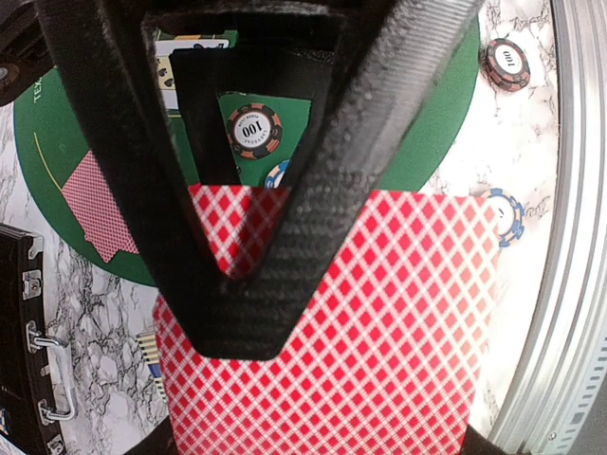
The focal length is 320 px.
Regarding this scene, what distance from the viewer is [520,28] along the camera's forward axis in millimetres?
202

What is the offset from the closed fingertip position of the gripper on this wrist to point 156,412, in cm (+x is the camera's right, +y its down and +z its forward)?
(-14.4, 11.4, 15.1)

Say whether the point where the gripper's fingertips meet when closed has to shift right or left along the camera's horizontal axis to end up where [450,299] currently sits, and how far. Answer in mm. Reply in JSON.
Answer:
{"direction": "right", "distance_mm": 23}

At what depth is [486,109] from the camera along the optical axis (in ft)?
0.69

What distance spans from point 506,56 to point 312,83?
205 mm

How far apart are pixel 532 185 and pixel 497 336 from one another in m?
0.12

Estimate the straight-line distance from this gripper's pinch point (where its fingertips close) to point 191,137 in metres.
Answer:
0.09

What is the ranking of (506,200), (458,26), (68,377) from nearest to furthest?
(458,26), (506,200), (68,377)

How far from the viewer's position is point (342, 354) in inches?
2.05

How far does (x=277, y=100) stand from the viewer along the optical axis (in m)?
0.22

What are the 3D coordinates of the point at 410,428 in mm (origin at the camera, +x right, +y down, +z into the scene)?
(20, 38, 52)

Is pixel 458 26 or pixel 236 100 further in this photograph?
pixel 236 100

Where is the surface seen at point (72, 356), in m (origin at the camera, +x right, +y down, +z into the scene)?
(-0.240, 0.124, 0.247)

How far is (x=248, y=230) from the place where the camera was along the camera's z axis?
5.3 cm

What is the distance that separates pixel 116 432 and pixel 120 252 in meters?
0.20

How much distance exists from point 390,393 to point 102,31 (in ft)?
0.23

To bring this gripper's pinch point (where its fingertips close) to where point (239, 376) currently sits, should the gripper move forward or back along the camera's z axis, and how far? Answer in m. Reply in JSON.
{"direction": "back", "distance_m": 0.039}

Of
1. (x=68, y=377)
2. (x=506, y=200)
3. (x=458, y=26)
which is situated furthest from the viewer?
(x=68, y=377)

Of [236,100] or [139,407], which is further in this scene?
[139,407]

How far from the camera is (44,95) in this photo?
231 mm

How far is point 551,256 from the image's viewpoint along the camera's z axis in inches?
8.43

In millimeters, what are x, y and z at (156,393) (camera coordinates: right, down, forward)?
(-137, 144, 242)

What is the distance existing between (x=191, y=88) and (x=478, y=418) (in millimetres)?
314

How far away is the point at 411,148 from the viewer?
0.704 feet

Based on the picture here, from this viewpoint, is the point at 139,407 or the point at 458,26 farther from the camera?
the point at 139,407

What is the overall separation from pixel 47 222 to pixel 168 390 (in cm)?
29.2

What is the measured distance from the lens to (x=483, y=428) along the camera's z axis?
226mm
